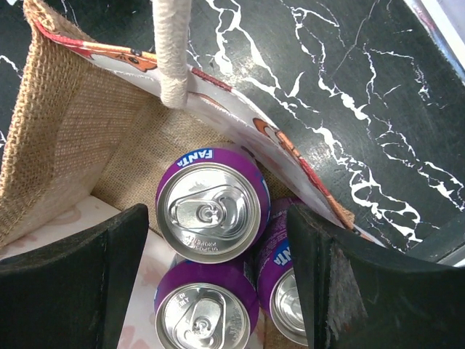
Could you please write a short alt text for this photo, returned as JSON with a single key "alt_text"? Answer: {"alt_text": "Dark gripper fingers around a purple Fanta can in an open woven bag on a black, white-veined surface"}
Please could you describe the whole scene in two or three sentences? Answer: An open, tan woven bag with a pale lining and a white rope handle holds several purple drink cans, some of them marked Fanta. Two dark gripper fingers reach in from the bottom of the view, on either side of the uppermost can. The bag rests on a black surface with white marble-like veins.
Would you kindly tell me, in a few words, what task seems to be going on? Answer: Moving drink cans into or out of a bag
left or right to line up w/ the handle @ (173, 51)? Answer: left
